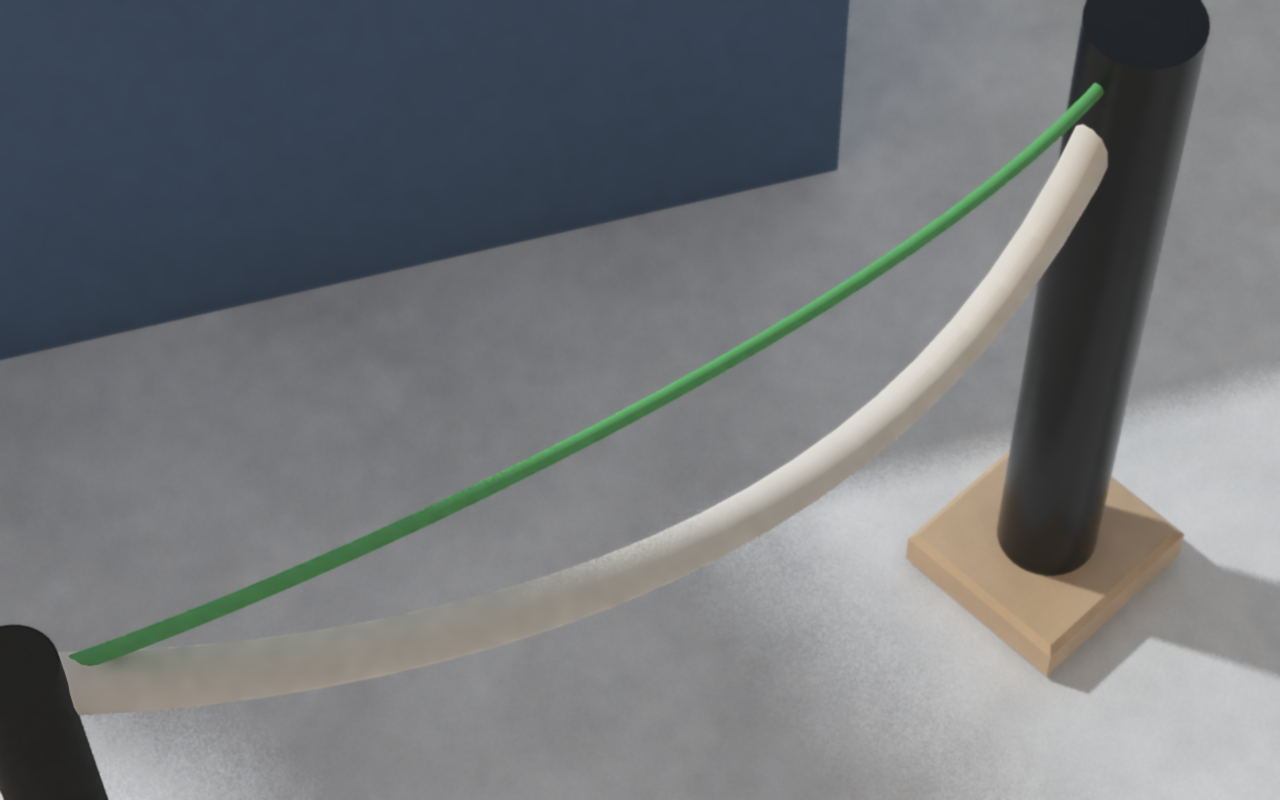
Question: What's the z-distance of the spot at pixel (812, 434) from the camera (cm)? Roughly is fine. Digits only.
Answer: 91

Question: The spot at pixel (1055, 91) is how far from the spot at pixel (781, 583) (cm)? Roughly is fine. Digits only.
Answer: 21

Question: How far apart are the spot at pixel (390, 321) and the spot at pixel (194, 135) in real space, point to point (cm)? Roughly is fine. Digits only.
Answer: 10

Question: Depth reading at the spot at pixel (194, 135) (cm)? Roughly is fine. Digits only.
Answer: 87

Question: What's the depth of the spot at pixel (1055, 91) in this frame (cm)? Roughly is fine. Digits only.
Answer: 99

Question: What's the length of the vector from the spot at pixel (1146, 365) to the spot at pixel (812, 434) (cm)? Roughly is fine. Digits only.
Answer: 11

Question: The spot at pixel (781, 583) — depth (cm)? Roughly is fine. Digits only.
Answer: 88

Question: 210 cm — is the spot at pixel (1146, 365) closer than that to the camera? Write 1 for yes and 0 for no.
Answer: 1

